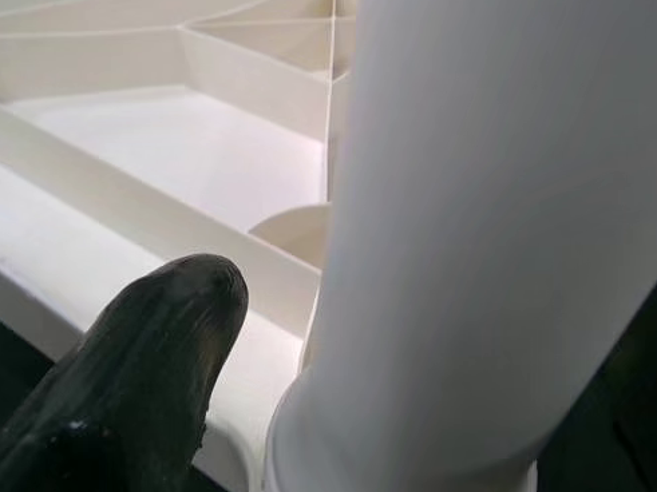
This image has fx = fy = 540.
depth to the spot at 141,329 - 7 cm
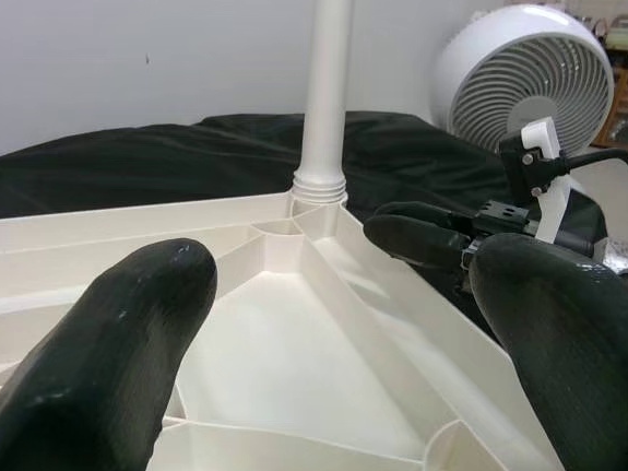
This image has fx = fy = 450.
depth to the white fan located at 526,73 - 64 cm
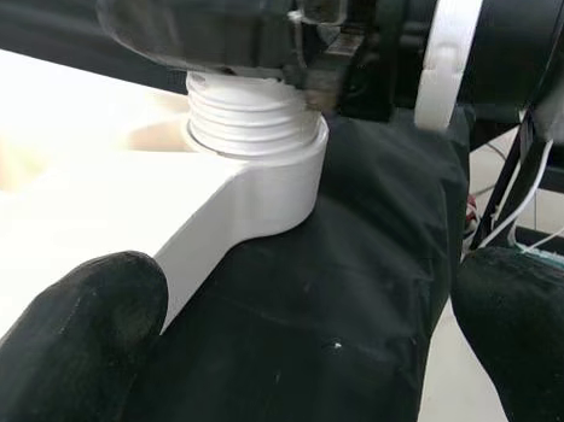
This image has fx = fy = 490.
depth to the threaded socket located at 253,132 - 17 cm
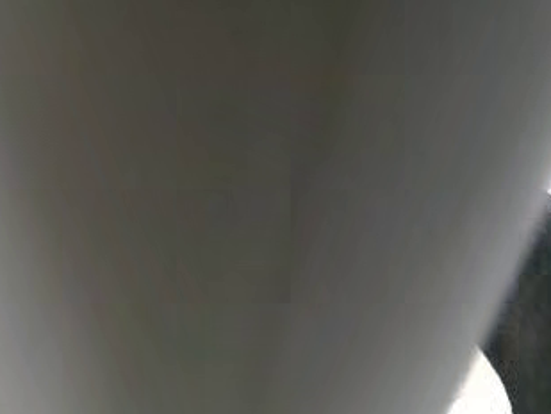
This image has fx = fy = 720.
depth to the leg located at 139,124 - 4 cm
